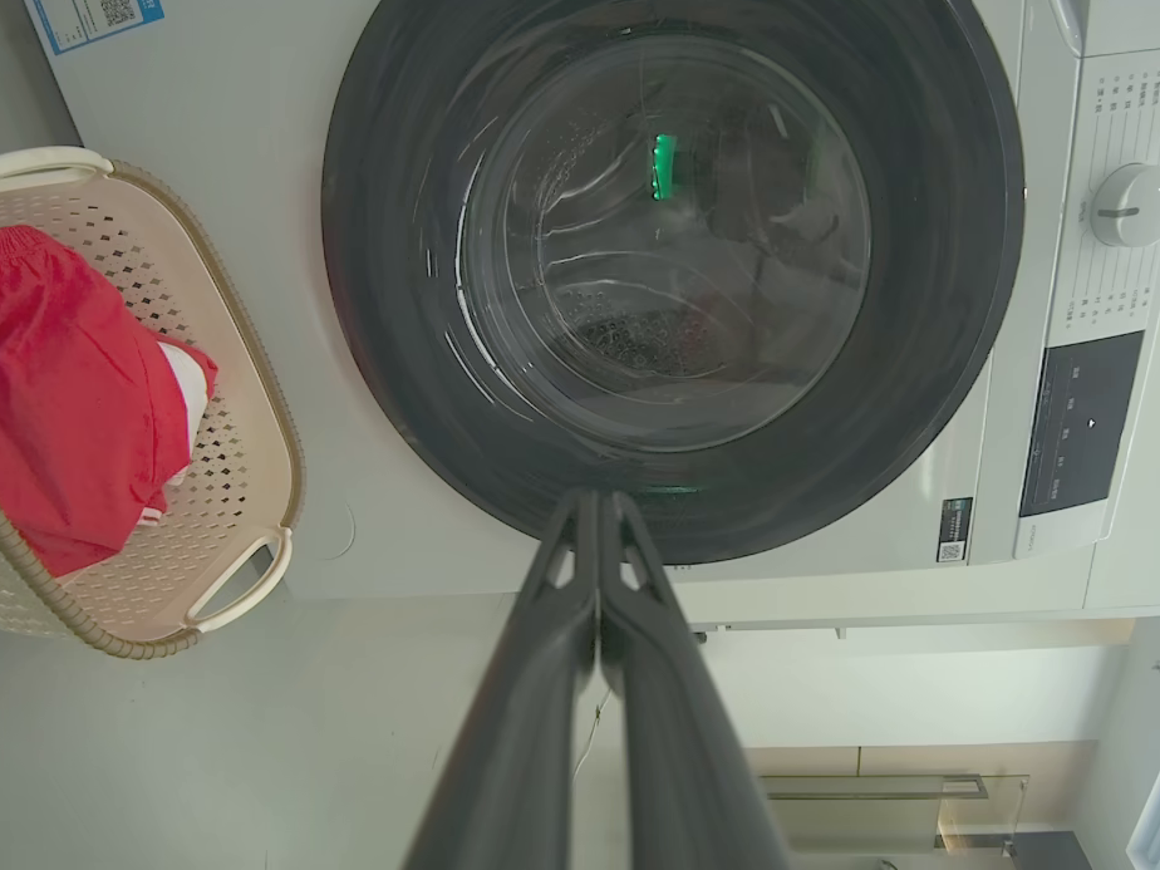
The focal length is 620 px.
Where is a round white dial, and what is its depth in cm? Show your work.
Pixel: (1135, 204)
Opposite edges: (1131, 247), (1141, 163)
Size in pixels = √((1141 − 1131)² + (247 − 163)²) = 85 px
Actual size ≈ 4.9 cm
Depth = focal length × actual size ÷ size in pixels = 620 × 4.9 ÷ 85 = 35.7 cm
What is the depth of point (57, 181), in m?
0.312
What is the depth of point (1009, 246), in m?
0.370
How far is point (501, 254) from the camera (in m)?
0.475
